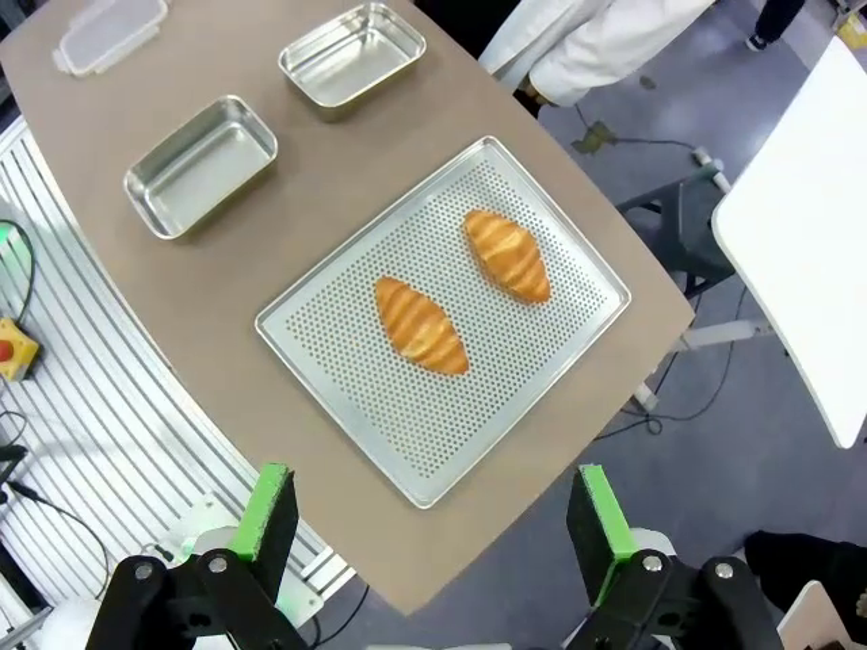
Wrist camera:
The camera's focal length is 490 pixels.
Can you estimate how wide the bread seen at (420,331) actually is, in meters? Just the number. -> 0.069
